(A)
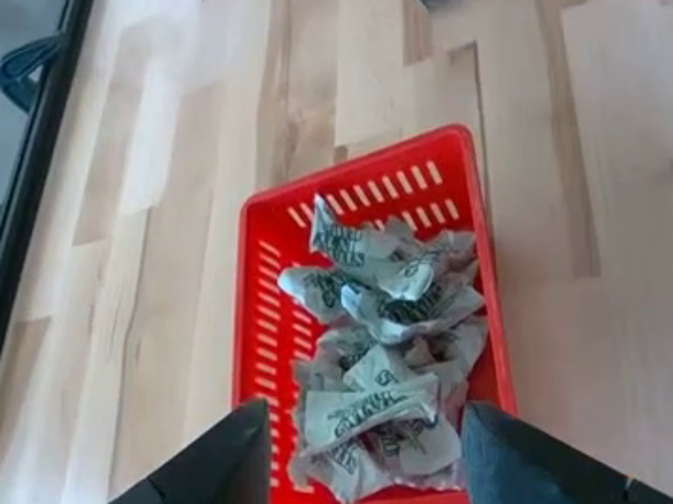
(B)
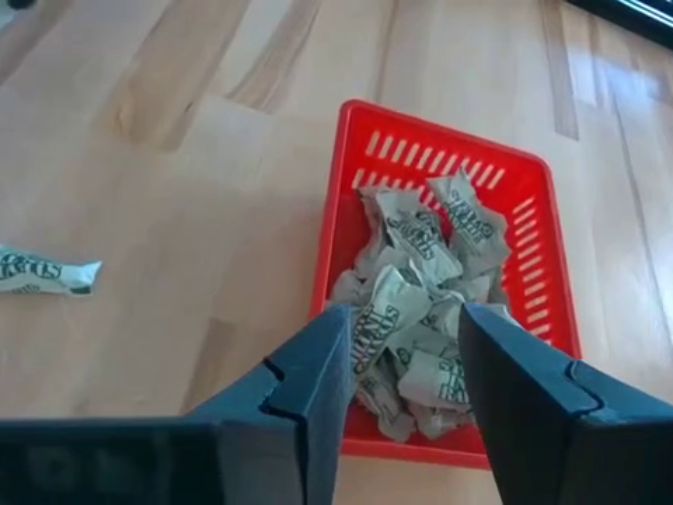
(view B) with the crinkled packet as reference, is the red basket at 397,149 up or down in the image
up
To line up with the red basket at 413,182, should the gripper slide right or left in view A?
right
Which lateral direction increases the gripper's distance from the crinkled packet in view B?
left
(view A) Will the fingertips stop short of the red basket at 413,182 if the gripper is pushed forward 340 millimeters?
no
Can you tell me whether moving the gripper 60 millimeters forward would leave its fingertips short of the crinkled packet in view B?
yes
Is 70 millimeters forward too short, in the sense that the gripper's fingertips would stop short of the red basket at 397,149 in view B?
yes
